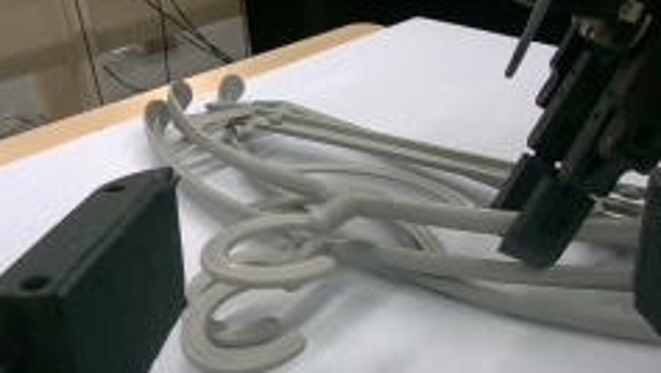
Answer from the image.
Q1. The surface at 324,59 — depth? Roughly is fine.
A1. roughly 23 in

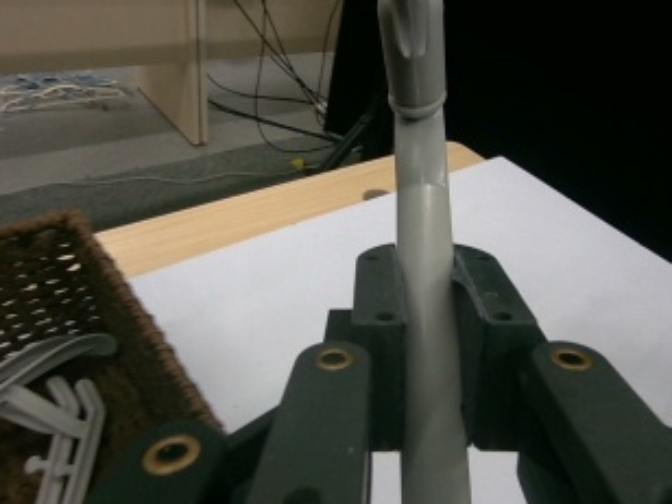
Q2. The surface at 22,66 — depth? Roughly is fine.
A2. roughly 53 in

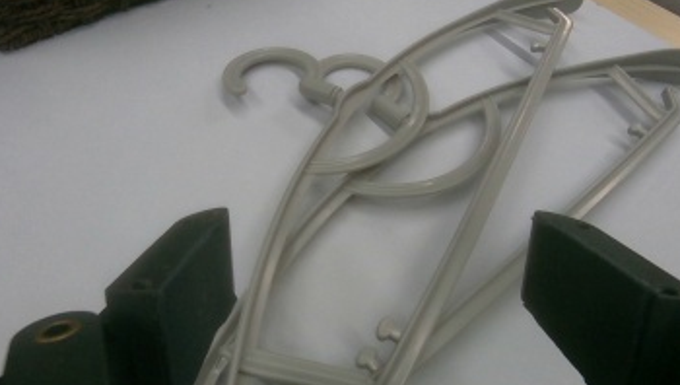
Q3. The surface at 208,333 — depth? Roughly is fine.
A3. roughly 3 in

